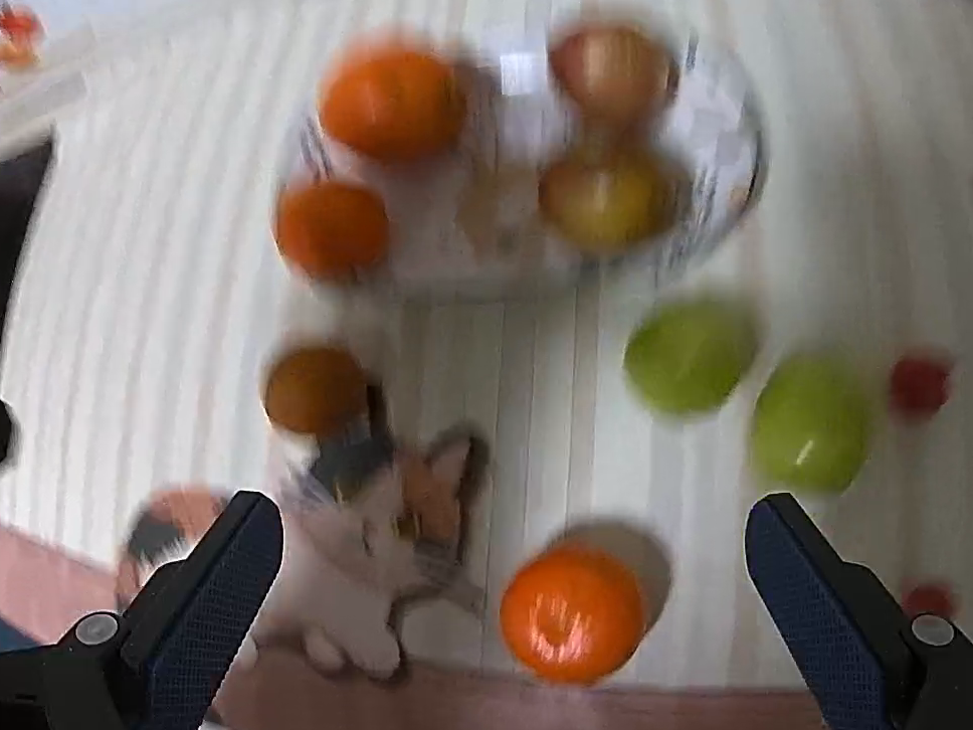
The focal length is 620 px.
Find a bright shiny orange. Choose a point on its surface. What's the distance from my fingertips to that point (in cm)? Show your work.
Where the fingertips would meet: at (517, 498), depth ≈ 12.9 cm
Bright shiny orange: at (334, 231), depth ≈ 30.2 cm
Forward = object depth − fingertip depth = 30.2 − 12.9 = 17.3 cm
Right of the fingertips ≈ -9.1 cm
Down from the fingertips ≈ -8.5 cm
Distance = √(forward² + right² + down²) = √(17.3² + (-9.1)² + (-8.5)²) = 21.3 cm
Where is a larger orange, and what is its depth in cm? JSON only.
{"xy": [574, 608], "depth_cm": 23.3}
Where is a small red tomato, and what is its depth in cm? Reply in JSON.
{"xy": [920, 381], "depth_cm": 23.9}
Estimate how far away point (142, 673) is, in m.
0.061
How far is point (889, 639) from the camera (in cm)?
6.4
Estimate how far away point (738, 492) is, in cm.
27.1
